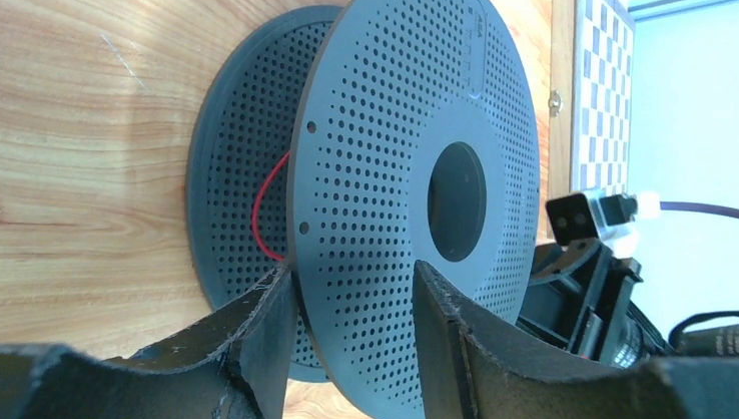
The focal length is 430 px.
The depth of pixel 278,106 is 196 mm.
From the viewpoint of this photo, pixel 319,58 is 136 mm away.
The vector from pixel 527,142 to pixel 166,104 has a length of 193 mm.
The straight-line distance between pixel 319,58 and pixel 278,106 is 65 mm.
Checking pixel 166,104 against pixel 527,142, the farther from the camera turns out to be pixel 527,142.
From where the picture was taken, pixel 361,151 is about 149 mm away.
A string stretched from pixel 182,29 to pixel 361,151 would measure 86 mm.
